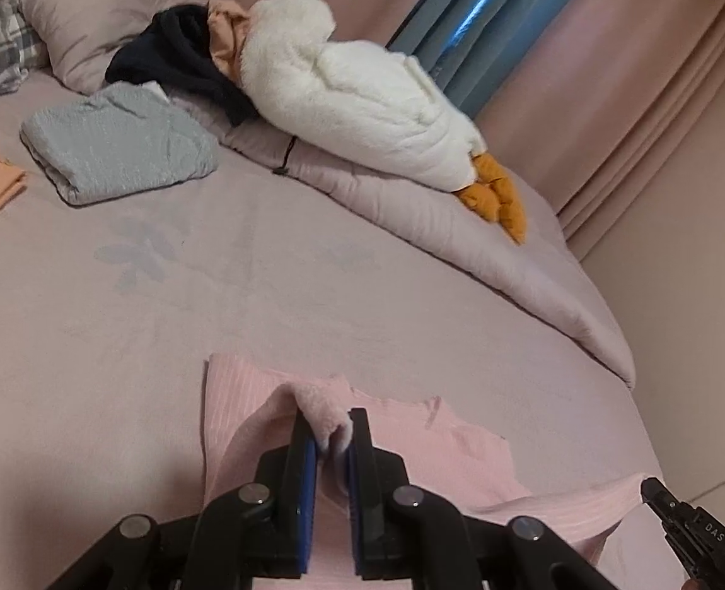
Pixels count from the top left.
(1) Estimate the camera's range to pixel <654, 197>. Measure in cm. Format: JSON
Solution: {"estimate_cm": 141.3}
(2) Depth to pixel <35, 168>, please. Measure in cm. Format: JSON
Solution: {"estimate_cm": 31.0}
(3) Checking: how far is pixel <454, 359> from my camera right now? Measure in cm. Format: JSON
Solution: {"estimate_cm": 50.6}
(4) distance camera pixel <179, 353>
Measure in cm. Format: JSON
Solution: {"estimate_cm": 28.6}
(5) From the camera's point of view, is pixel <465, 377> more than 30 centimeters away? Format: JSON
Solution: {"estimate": true}
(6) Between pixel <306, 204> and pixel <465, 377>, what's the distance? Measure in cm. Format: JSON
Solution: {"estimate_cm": 33.9}
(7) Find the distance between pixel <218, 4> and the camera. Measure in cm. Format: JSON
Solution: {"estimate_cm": 42.6}
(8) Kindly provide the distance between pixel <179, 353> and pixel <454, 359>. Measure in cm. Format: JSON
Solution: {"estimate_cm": 35.1}
